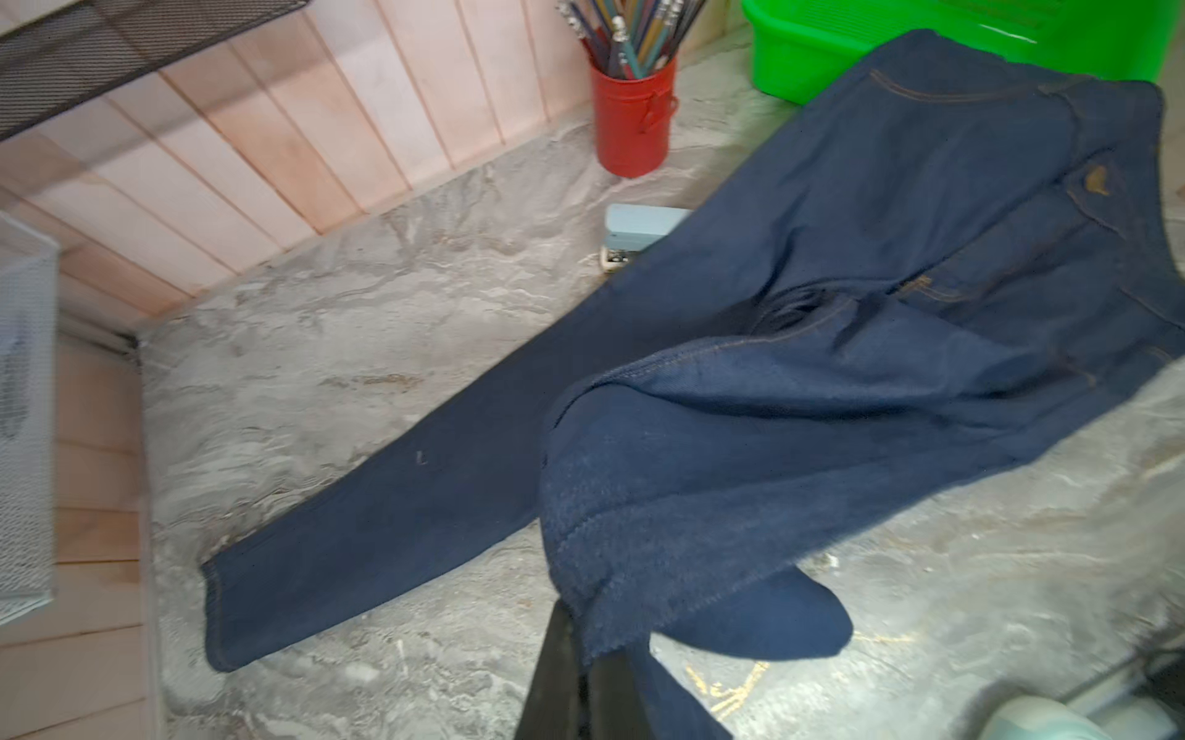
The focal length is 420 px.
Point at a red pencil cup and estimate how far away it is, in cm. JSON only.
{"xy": [636, 106], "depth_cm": 41.5}
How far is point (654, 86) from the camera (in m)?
0.40
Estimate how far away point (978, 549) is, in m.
0.34
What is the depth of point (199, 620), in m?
0.41
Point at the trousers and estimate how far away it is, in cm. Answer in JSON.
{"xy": [993, 219], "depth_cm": 37.5}
